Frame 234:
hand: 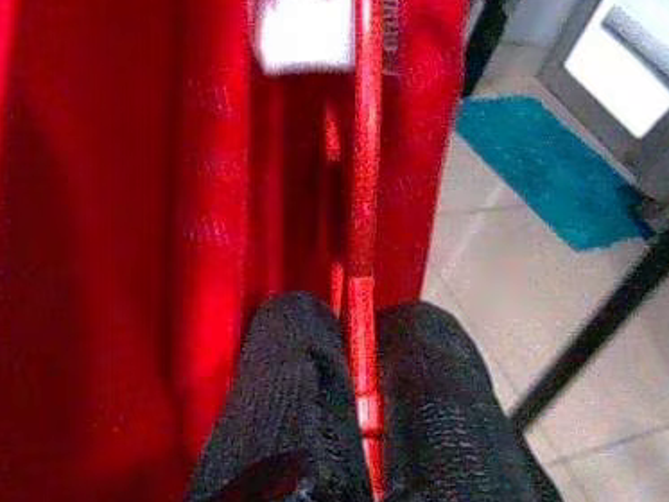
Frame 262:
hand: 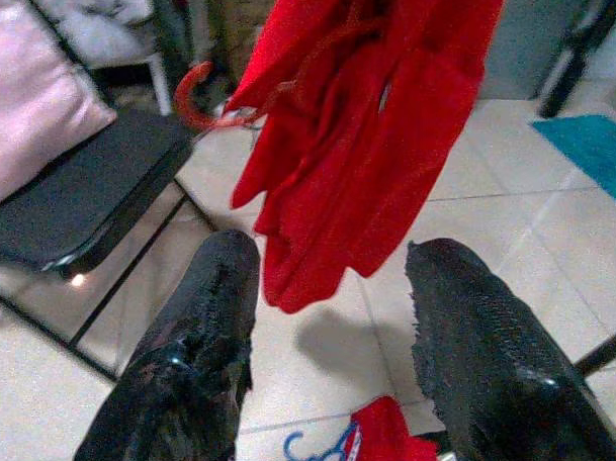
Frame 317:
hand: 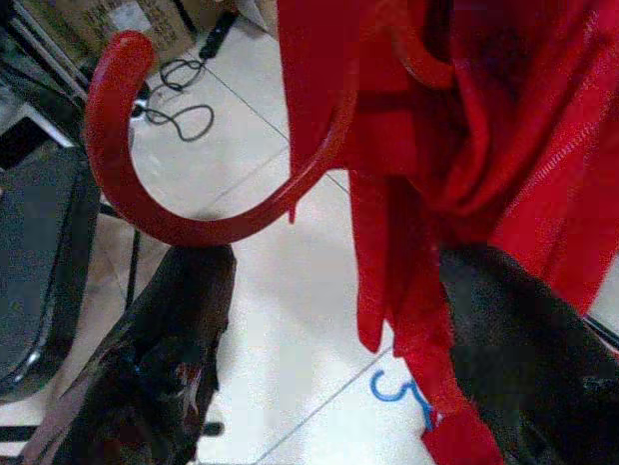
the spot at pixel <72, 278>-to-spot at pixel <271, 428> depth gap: 17.5cm
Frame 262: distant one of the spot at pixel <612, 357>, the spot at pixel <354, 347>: the spot at pixel <354, 347>
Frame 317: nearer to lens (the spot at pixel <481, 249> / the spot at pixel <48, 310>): the spot at pixel <481, 249>
